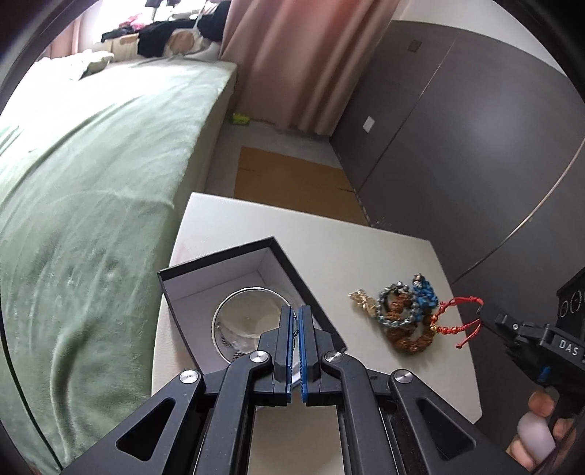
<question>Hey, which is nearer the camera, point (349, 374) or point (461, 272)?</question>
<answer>point (349, 374)</answer>
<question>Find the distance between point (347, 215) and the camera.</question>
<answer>43.3 inches</answer>
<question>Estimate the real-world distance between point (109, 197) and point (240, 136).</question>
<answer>47.8 inches</answer>
